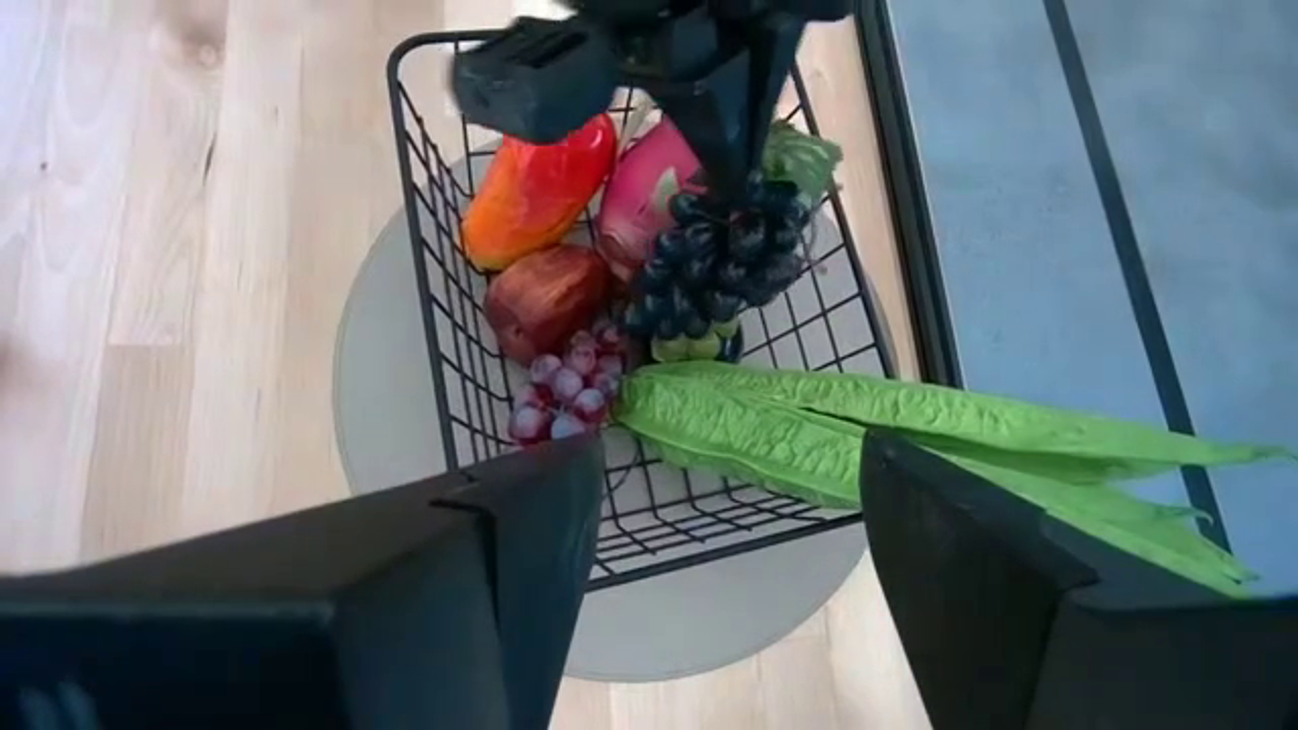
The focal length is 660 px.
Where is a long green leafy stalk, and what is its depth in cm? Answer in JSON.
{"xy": [923, 406], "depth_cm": 30.3}
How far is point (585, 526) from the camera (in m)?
0.10
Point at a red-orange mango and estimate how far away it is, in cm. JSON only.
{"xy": [538, 185], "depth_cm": 36.7}
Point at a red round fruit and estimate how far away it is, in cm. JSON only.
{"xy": [544, 297], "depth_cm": 36.3}
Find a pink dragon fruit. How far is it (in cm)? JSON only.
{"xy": [654, 179], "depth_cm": 36.1}
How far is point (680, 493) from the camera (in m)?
0.42
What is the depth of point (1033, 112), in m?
1.78
